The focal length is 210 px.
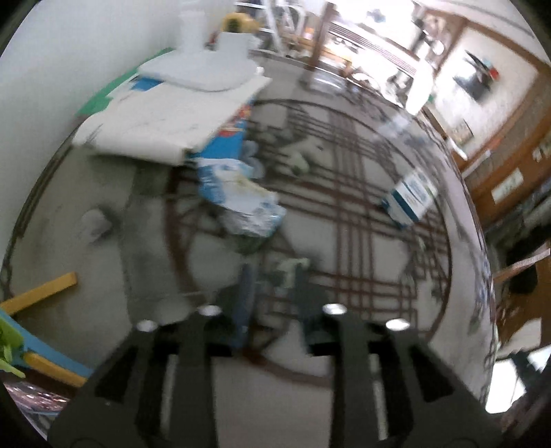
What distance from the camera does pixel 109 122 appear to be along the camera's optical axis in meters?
0.181

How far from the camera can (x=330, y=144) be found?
29.2 centimetres

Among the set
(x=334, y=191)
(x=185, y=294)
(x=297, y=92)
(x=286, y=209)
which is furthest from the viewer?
(x=297, y=92)

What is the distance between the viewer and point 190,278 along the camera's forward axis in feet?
0.527

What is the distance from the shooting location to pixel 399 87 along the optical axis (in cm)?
47.1

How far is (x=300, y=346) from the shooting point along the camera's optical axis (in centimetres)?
15.5

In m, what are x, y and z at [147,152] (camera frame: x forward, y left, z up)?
(0.163, 0.117, 0.059)

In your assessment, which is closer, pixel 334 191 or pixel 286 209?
pixel 286 209

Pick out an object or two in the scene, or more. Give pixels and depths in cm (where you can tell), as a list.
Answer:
- patterned table (344, 206): 24.0 cm
- small pale crumpled scrap (291, 272)
- crumpled blue-and-white wrapper (240, 200)
- small blue-and-white box (409, 200): 22.7 cm

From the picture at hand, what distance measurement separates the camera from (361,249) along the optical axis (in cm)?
21.7

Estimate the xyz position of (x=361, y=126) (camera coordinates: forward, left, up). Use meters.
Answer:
(0.350, -0.164, 0.169)

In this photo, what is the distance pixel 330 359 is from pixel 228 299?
0.135 meters

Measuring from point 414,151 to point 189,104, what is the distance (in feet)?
1.457

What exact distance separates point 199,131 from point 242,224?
11.6cm

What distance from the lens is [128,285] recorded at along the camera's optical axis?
0.141m

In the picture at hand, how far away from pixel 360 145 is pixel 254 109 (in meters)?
0.178

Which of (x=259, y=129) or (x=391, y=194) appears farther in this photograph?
(x=259, y=129)

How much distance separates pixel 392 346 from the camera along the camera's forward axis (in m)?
0.054
